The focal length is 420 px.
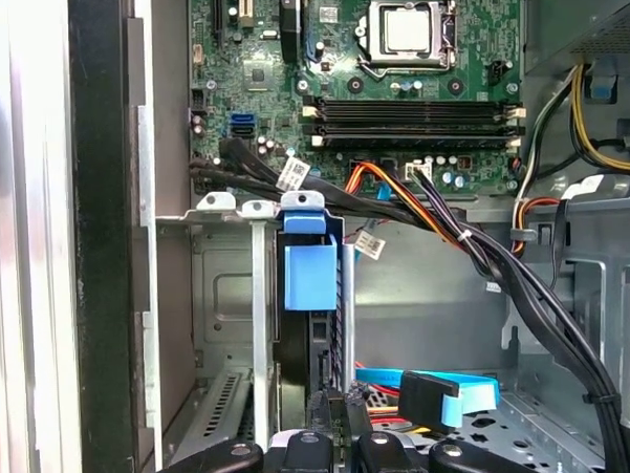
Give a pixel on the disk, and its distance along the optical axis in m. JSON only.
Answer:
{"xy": [308, 306], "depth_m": 0.166}

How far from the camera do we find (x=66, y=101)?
12.31 inches

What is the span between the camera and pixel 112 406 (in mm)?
146

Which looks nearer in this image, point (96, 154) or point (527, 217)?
point (96, 154)

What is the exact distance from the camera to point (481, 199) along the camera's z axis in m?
0.322

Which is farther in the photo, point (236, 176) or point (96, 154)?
point (236, 176)

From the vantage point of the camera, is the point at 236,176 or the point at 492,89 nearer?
the point at 236,176

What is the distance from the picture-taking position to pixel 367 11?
304 millimetres

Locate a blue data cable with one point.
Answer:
[436, 393]

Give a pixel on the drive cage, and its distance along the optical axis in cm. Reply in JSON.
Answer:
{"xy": [227, 306], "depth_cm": 31.7}

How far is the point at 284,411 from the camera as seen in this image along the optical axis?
172 millimetres

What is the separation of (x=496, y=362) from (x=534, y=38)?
0.824ft

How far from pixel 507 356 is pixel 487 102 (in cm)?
19.8

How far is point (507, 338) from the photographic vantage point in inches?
10.68

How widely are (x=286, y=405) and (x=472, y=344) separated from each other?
21.2 centimetres

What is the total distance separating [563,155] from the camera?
0.323 meters

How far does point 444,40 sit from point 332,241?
218 mm

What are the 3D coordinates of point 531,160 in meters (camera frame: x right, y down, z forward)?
(0.160, -0.056, 0.307)

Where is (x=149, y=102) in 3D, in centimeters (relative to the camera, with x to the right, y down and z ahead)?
(-6.1, -4.9, 15.2)

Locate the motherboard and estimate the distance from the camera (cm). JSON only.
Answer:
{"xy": [396, 86], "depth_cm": 30.7}

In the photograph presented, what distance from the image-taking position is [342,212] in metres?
0.250
